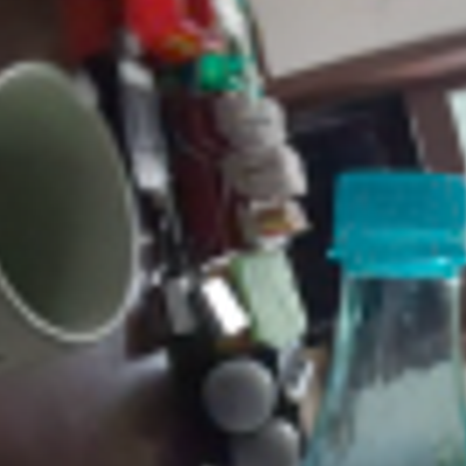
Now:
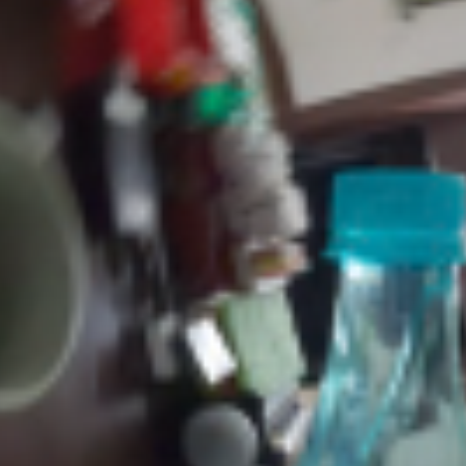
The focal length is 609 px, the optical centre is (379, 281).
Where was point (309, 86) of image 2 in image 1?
[291, 54]
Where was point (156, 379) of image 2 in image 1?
[177, 334]
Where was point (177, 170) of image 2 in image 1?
[184, 135]
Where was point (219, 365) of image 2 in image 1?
[234, 320]
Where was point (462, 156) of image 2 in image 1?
[438, 121]
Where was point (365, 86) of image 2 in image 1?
[338, 56]
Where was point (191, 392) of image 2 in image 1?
[210, 347]
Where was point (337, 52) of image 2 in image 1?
[309, 22]
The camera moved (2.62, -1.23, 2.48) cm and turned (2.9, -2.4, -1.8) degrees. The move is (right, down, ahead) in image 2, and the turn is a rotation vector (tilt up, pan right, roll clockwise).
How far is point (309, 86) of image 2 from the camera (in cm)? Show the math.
Same point in image 1: (291, 54)
Lens distortion: too large to triangulate
Depth by eye ≈ 338.1 cm
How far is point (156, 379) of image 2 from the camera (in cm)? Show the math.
Same point in image 1: (177, 334)
Lens distortion: too large to triangulate
Depth by eye ≈ 41.2 cm
